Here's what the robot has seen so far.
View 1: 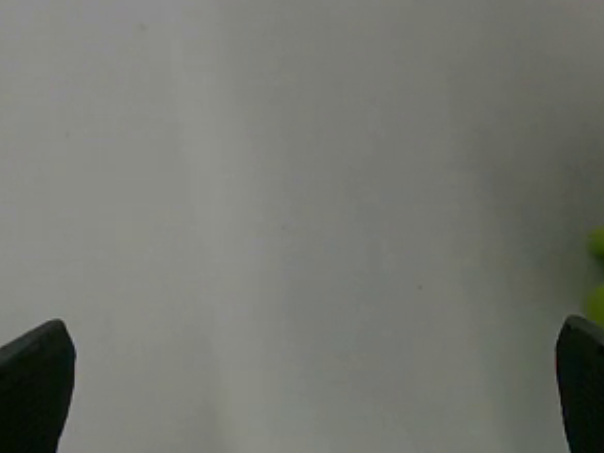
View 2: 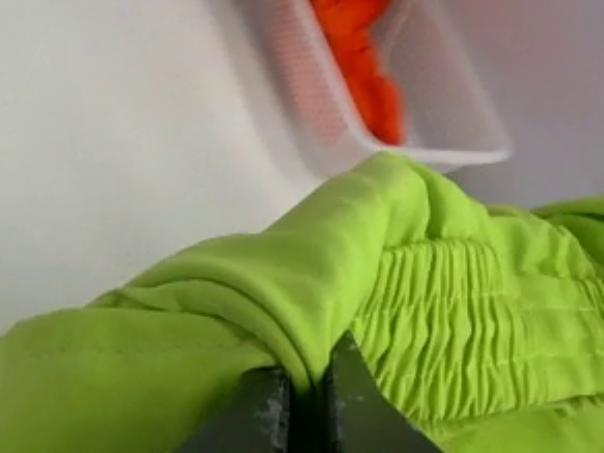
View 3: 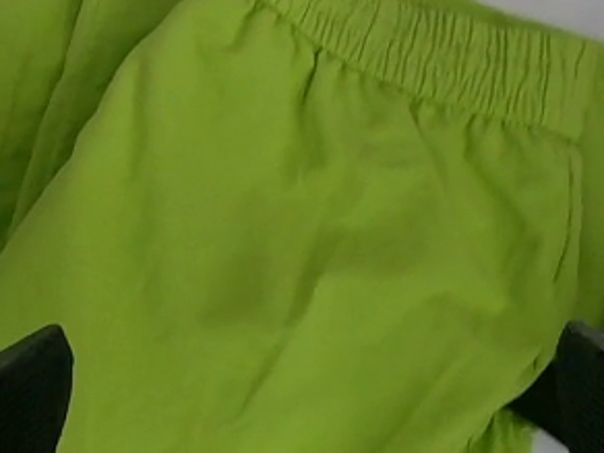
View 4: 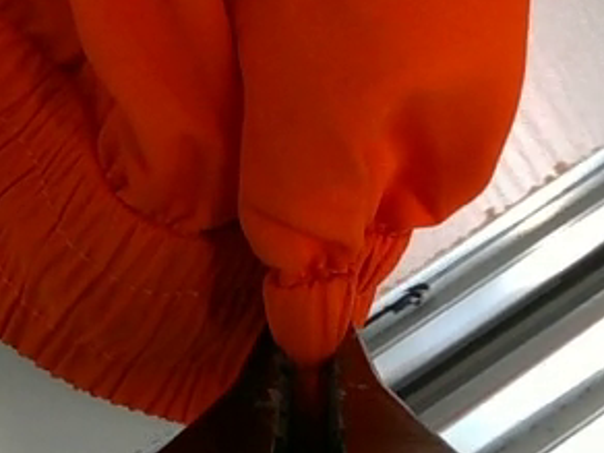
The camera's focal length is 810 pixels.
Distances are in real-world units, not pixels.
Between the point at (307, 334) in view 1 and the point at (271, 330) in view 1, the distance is 1.5 centimetres.
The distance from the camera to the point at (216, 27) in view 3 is 32.1 centimetres.
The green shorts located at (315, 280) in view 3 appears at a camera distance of 32.5 centimetres.
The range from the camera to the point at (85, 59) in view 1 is 35.7 centimetres.
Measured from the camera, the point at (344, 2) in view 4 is 13.4 centimetres away.
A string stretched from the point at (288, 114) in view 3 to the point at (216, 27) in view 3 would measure 4.6 centimetres.
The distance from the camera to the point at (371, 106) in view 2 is 99.6 centimetres.
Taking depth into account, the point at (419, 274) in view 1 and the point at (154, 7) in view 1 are 17.7 centimetres apart.
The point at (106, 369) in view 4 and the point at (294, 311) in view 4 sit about 4.5 centimetres from each other.
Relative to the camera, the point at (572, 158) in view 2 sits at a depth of 93.6 centimetres.
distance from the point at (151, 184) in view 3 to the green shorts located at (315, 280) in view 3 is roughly 7.6 centimetres
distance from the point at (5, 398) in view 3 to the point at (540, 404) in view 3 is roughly 29.8 centimetres
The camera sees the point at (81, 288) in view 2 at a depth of 67.2 centimetres.
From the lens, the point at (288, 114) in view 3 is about 33.5 centimetres away.
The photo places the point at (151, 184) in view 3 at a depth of 30.8 centimetres.
